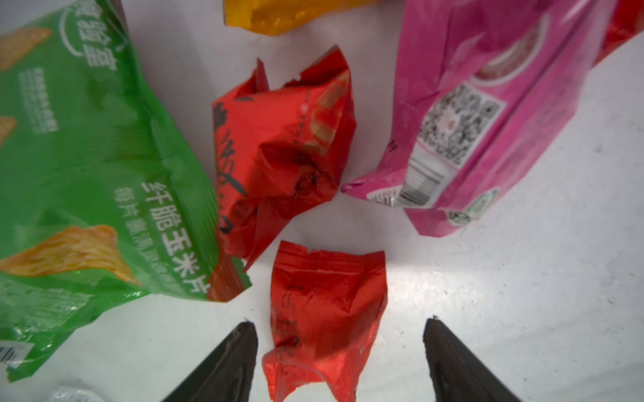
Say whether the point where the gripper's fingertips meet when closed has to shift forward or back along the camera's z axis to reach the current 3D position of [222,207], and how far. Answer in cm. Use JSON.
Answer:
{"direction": "back", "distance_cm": 2.6}

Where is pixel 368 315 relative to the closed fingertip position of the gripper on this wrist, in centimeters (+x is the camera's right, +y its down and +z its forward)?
(1.6, -0.5, -0.1)

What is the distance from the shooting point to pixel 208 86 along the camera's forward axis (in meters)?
0.10

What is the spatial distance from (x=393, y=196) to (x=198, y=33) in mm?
106

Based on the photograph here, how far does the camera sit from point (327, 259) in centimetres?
10.8

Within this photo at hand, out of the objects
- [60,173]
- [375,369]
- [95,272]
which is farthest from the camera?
[375,369]

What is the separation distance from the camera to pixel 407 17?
0.212ft

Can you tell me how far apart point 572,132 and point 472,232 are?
5.9cm

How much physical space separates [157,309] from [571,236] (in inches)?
8.96

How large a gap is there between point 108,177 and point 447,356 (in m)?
0.13

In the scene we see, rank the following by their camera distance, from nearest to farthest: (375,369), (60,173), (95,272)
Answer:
(60,173) → (95,272) → (375,369)

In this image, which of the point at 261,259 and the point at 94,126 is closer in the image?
the point at 94,126

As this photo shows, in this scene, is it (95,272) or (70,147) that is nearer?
(70,147)

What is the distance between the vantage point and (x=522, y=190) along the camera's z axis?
0.356 feet

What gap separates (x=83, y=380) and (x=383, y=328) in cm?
19.7

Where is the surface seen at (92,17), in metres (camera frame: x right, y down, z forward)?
(-0.084, -0.061, 0.080)

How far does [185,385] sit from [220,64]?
4.42 inches

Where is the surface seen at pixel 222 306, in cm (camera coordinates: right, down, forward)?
(-6.1, 5.7, 13.0)

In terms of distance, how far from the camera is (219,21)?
0.10 m

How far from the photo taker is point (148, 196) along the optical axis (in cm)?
8.3

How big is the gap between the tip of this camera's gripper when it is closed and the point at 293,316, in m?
0.02

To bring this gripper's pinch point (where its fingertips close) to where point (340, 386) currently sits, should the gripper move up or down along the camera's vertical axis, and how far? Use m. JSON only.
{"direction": "down", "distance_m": 0.024}

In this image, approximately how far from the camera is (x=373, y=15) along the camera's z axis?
3.76 inches

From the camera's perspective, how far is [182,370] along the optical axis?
0.14 m

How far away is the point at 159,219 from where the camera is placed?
84mm

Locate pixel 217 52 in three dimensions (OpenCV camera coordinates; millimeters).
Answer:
(-50, -62, 100)
